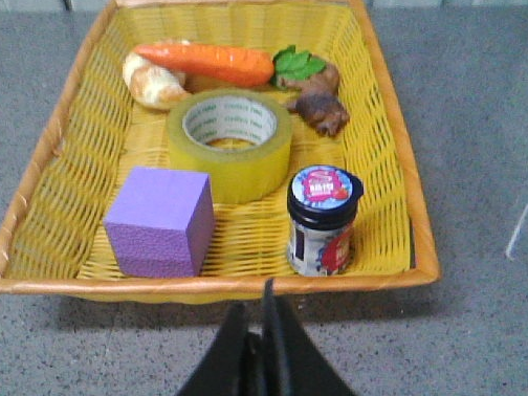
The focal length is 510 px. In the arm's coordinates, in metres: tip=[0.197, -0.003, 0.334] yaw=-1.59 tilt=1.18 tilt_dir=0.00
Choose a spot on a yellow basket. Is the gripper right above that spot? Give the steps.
Yellow basket: at (49, 248)
Where the gripper would land: below the image
Offset right in the image ≈ -0.161 m
Offset up in the image ≈ 0.189 m
Image right, in the arm's axes = (cos(yaw), sin(yaw)) = (cos(-1.59), sin(-1.59)) = (-0.019, -1.000)
Image up, in the arm's axes = (-sin(yaw), cos(yaw)) = (1.000, -0.019)
Move = offset right × image right + offset up × image up = -0.161 × (-0.019, -1.000) + 0.189 × (1.000, -0.019) = (0.192, 0.157) m
New position = tip + move = (0.197, -0.003) + (0.192, 0.157) = (0.389, 0.154) m
Distance to move = √(0.192² + 0.157²) = 0.248 m
Lined up (within 0.02 m)? 0.248 ≥ 0.02, so no
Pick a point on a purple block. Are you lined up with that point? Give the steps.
Purple block: at (159, 221)
Where the gripper would land: below the image
Offset right in the image ≈ -0.074 m
Offset up in the image ≈ 0.182 m
Image right, in the arm's axes = (cos(yaw), sin(yaw)) = (cos(-1.59), sin(-1.59)) = (-0.019, -1.000)
Image up, in the arm's axes = (-sin(yaw), cos(yaw)) = (1.000, -0.019)
Move = offset right × image right + offset up × image up = -0.074 × (-0.019, -1.000) + 0.182 × (1.000, -0.019) = (0.183, 0.071) m
New position = tip + move = (0.197, -0.003) + (0.183, 0.071) = (0.380, 0.068) m
Distance to move = √(0.183² + 0.071²) = 0.196 m
Lined up (within 0.02 m)? 0.196 ≥ 0.02, so no
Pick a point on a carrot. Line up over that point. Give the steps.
Carrot: at (245, 67)
Where the gripper would land: below the image
Offset right in the image ≈ -0.017 m
Offset up in the image ≈ 0.414 m
Image right, in the arm's axes = (cos(yaw), sin(yaw)) = (cos(-1.59), sin(-1.59)) = (-0.019, -1.000)
Image up, in the arm's axes = (-sin(yaw), cos(yaw)) = (1.000, -0.019)
Move = offset right × image right + offset up × image up = -0.017 × (-0.019, -1.000) + 0.414 × (1.000, -0.019) = (0.414, 0.009) m
New position = tip + move = (0.197, -0.003) + (0.414, 0.009) = (0.611, 0.006) m
Distance to move = √(0.414² + 0.009²) = 0.414 m
Lined up before the move (within 0.02 m)? 0.414 ≥ 0.02, so no
